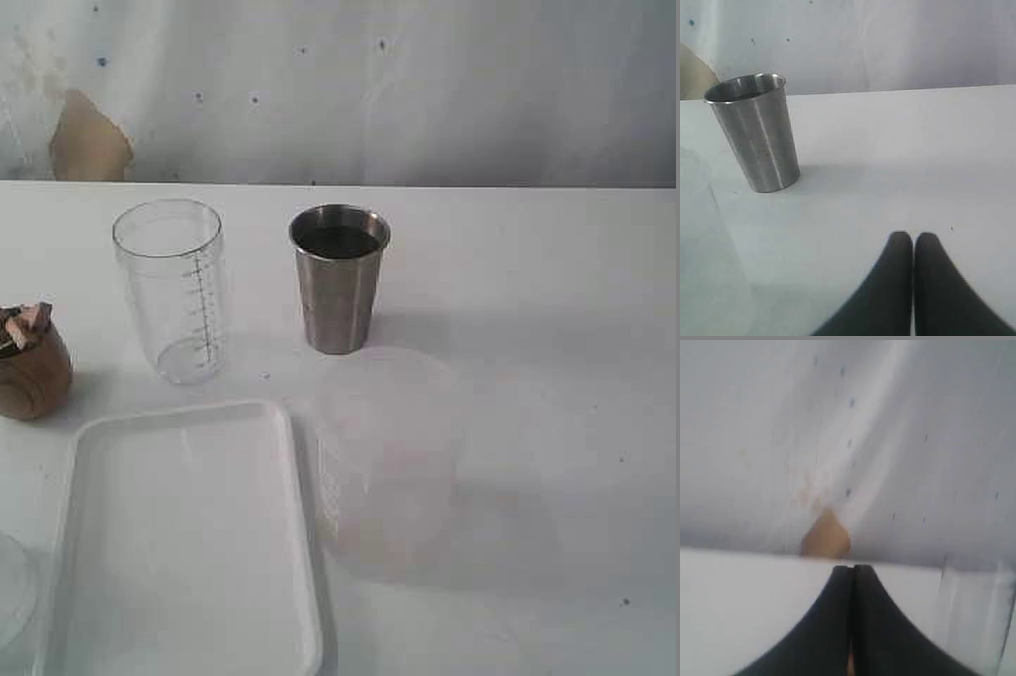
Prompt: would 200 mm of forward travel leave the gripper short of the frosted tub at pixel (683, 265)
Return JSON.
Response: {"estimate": false}

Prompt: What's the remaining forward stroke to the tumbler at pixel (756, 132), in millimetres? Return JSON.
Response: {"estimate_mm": 281}

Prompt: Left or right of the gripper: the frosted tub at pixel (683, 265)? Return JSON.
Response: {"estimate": "left"}

